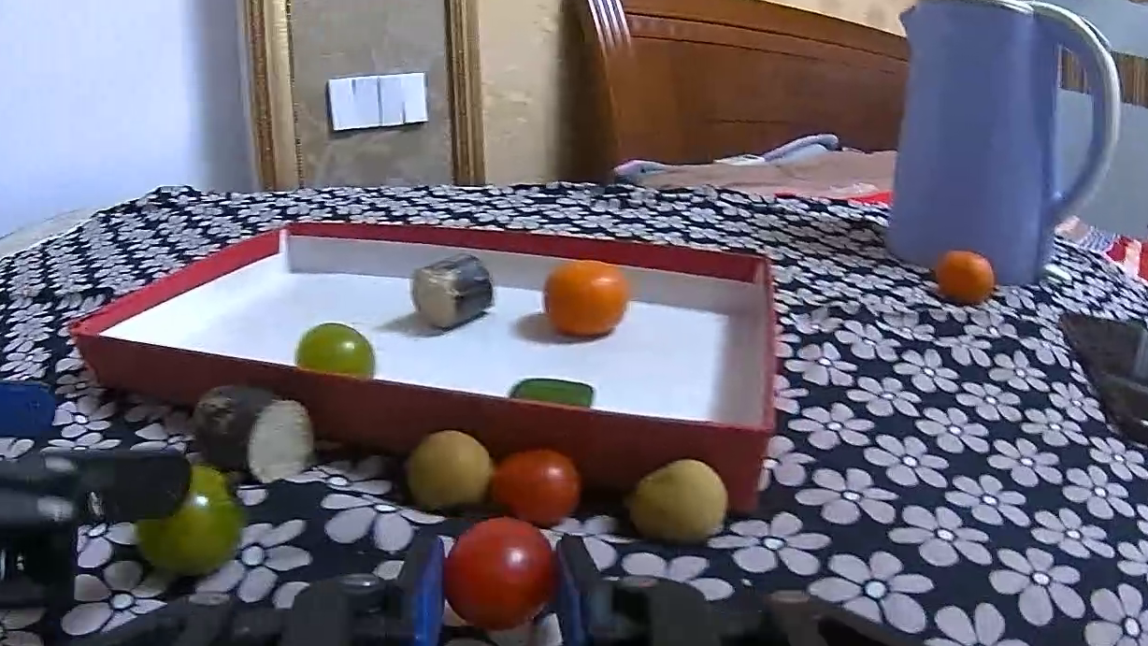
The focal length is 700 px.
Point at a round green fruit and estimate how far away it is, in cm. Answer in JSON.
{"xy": [193, 540], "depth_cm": 18.3}
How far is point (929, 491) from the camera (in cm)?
21.9
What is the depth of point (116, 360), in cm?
29.3
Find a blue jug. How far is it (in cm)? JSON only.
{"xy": [978, 152], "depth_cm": 42.5}
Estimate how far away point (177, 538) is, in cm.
18.1
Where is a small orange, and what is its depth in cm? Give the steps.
Location: (583, 292)
Edges: (543, 298), (628, 298)
Apparent span = 628 − 543 = 85 px
Physical span ≈ 4.2 cm
Depth = focal length × physical span ÷ apparent span = 700 × 4.2 ÷ 85 = 34.6 cm
